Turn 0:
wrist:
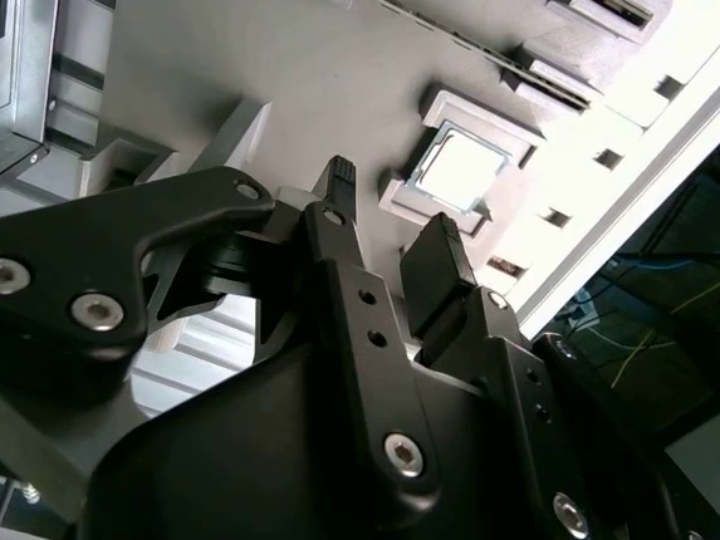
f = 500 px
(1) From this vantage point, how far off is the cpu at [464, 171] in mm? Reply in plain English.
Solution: 240 mm from the camera.
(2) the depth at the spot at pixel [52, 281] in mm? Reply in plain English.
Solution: I'd estimate 68 mm.
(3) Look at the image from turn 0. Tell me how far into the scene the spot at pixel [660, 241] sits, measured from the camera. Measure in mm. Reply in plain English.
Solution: Roughly 1202 mm from the viewpoint.
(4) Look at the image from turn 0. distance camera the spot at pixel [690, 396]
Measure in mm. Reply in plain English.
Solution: I'd estimate 1557 mm.
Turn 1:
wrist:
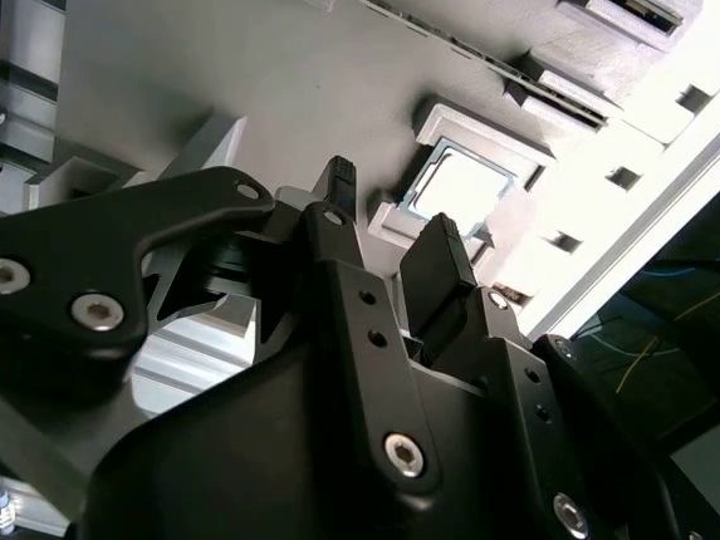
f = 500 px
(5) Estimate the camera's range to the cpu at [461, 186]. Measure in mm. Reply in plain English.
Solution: Roughly 211 mm from the viewpoint.
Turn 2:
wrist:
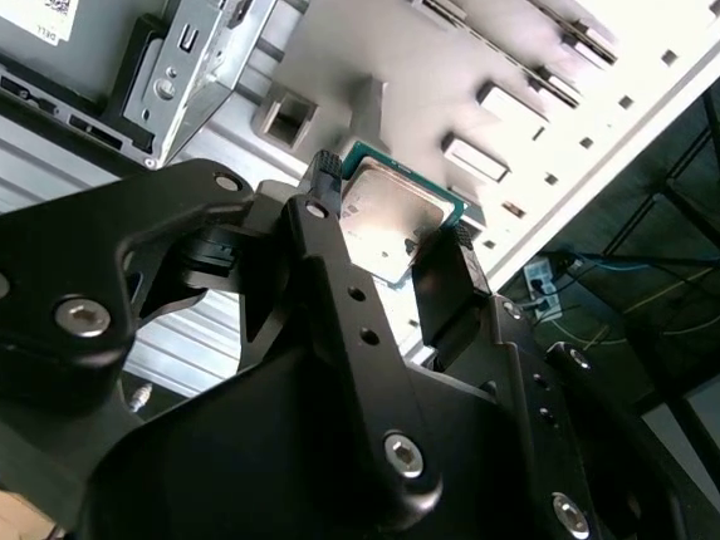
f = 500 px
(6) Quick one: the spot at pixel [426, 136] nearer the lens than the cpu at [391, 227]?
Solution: no
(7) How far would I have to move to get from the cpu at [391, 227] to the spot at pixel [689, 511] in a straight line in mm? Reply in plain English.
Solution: Roughly 95 mm.
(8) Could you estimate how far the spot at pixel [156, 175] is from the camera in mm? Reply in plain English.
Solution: About 98 mm.
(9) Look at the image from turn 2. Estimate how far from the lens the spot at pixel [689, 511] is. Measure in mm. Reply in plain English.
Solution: Looks like 91 mm.
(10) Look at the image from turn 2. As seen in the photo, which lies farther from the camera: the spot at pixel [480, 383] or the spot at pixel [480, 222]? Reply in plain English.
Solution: The spot at pixel [480, 222] is further away.
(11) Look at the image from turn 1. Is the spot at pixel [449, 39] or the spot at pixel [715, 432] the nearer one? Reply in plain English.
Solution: The spot at pixel [449, 39] is the nearer one.
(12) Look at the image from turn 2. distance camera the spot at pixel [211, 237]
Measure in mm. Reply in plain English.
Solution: Close to 103 mm.
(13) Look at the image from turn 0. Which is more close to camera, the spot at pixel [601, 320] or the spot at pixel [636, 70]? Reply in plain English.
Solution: The closer one is the spot at pixel [636, 70].
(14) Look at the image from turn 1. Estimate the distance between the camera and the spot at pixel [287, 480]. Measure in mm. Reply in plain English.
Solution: Maybe 64 mm.
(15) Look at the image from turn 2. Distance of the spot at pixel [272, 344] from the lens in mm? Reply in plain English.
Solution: I'd say 99 mm.
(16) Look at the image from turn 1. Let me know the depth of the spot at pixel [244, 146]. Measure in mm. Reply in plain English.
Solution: Its depth is about 217 mm.
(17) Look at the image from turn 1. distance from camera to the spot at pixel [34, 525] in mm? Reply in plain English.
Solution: Approximately 441 mm.
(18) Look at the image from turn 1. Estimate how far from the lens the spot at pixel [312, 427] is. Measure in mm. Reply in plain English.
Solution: Its depth is about 72 mm.
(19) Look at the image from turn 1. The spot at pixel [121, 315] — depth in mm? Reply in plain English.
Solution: Somewhere near 69 mm.
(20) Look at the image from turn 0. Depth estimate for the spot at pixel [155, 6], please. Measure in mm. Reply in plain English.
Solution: Around 214 mm.
